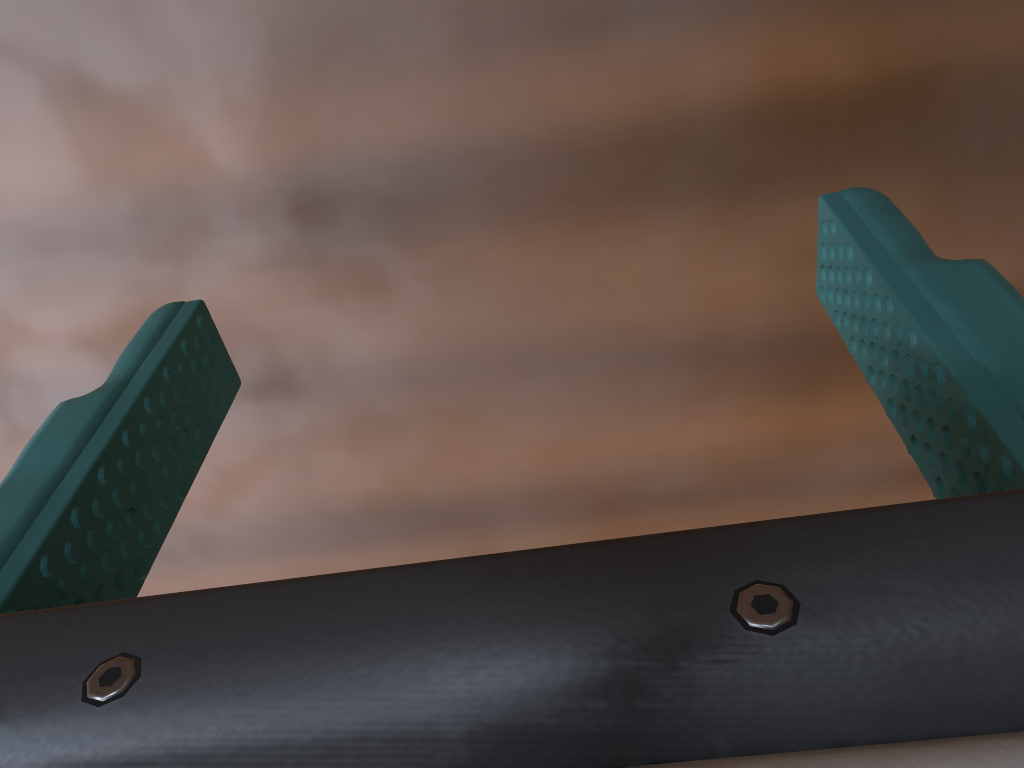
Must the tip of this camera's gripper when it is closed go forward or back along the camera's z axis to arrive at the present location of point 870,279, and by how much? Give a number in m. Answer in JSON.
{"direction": "back", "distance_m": 0.033}

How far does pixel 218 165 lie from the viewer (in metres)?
0.167

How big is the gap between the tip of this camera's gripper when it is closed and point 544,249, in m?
0.029

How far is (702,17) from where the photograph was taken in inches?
5.88

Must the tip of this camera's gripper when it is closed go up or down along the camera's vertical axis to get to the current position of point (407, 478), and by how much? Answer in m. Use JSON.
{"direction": "down", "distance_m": 0.041}

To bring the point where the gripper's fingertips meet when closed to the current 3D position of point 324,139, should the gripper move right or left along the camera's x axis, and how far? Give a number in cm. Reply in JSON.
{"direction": "left", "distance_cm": 3.6}

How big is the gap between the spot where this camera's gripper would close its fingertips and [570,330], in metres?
0.040

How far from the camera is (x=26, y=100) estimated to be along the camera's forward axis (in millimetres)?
160

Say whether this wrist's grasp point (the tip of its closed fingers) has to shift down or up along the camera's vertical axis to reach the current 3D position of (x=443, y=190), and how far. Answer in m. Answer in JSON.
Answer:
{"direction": "up", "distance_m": 0.024}

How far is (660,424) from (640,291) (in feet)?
0.126

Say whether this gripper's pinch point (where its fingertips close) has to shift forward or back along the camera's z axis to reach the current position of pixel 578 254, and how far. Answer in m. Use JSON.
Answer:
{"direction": "forward", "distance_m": 0.026}

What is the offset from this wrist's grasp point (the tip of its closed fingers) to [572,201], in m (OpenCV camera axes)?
(0.013, -0.022, 0.019)

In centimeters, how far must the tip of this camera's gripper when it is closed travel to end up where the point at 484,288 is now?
3.2

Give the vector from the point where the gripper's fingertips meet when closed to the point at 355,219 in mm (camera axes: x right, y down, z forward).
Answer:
(-32, -18, 22)

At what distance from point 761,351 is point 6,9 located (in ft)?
0.550

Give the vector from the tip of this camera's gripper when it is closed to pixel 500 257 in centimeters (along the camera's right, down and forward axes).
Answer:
(-0.2, -1.1, 2.6)

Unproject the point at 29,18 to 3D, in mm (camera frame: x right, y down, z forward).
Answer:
(-89, -67, 151)

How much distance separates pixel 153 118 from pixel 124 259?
3.4 centimetres

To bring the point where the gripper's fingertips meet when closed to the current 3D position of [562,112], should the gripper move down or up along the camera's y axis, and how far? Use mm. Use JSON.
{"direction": "up", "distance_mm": 36}

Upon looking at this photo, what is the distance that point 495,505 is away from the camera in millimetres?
221
